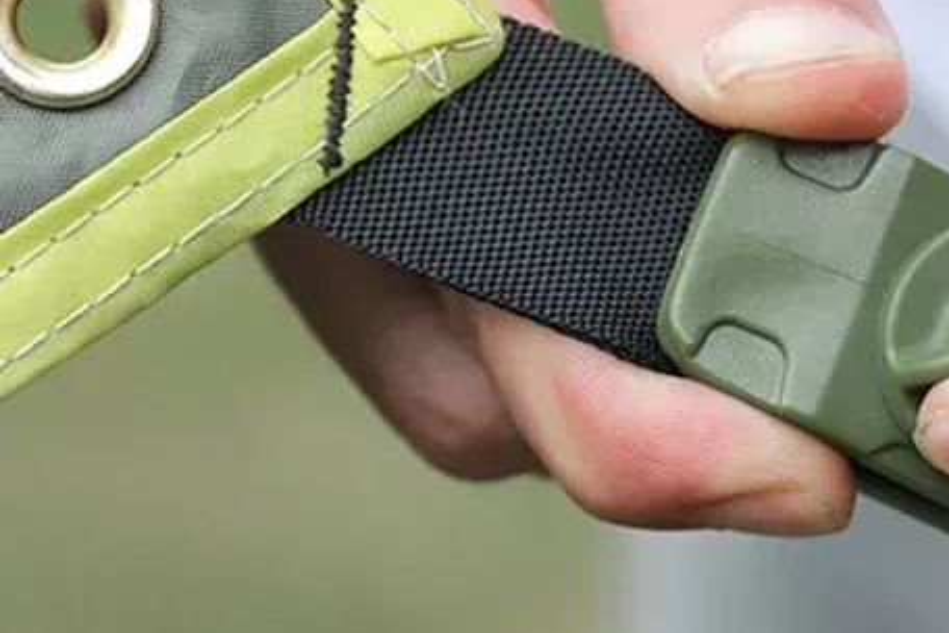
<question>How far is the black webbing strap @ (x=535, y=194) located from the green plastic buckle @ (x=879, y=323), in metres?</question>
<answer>roughly 0.033m</answer>
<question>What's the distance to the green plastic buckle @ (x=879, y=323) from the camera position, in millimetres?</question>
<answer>roughly 341mm</answer>
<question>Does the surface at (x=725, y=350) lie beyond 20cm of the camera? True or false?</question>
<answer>true</answer>
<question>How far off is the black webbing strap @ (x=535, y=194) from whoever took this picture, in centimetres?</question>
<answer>roughly 34.2cm</answer>
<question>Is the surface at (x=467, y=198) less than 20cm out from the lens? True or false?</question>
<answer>false</answer>
